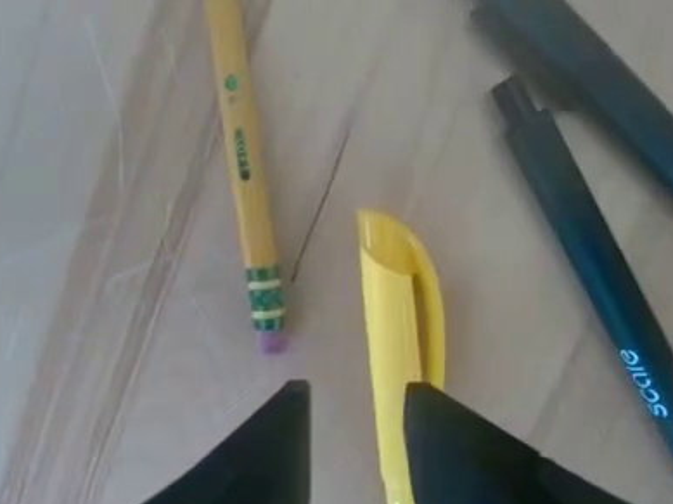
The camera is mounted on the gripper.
Prompt: Reading this image like a line of English text, which would you reach first, the yellow pencil @ column 241, row 158 or the yellow pen @ column 397, row 329?
Response: The yellow pencil

Prompt: So that the arms' paths don't cross, which object should the right-hand arm in the image handle, the yellow pen @ column 397, row 329 or the yellow pencil @ column 241, row 158?
Response: The yellow pen

